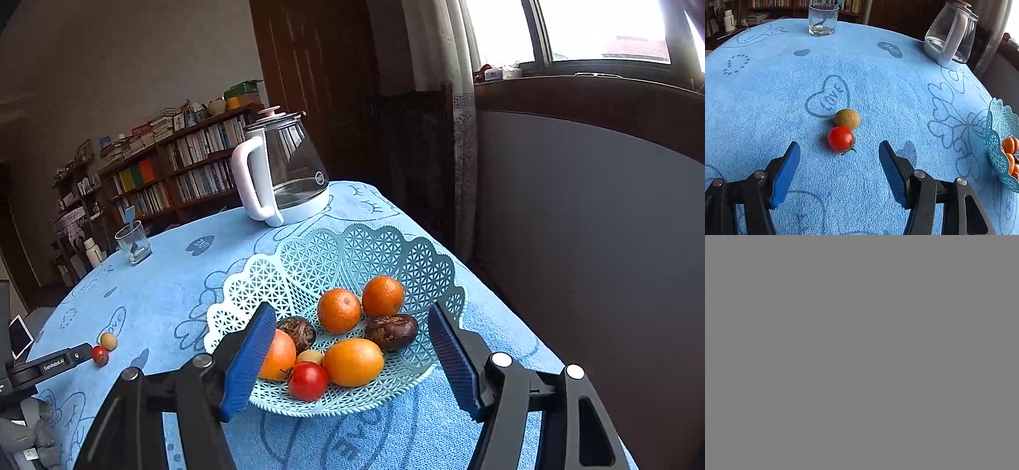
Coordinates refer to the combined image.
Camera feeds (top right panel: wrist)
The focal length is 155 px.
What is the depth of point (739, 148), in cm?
13.8
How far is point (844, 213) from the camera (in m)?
0.113
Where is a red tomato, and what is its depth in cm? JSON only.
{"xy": [841, 139], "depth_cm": 14.6}
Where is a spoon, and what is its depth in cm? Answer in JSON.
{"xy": [823, 20], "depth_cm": 33.3}
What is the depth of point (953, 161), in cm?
15.6
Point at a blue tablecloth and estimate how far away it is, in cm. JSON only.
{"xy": [766, 114], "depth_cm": 17.5}
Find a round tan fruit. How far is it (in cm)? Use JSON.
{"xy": [846, 118], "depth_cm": 16.8}
